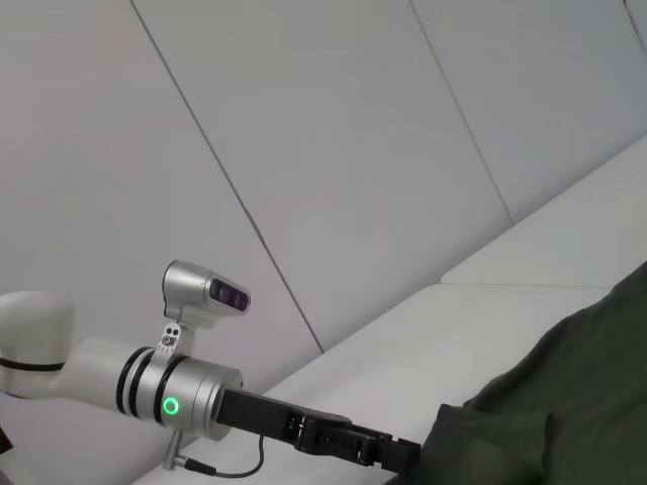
Question: Is the shirt at 576,405 more distant from the camera than 60 cm?
Answer: no

Question: Answer this for the image: the spot at 620,32 closer to the camera than the spot at 71,259?
Answer: no

Question: If you measured from the camera, would the spot at 45,19 or the spot at 263,420 be closer?
Answer: the spot at 263,420

